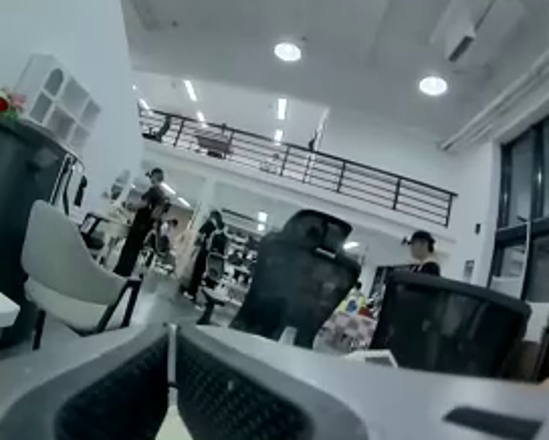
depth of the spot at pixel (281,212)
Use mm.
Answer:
6570
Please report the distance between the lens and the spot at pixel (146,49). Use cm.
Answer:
625.4
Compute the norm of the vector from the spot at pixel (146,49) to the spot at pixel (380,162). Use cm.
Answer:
605.9
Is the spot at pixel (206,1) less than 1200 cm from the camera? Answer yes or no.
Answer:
Yes.
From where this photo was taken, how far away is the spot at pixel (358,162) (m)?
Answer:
6.653
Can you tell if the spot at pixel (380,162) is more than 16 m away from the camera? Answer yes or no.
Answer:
No.
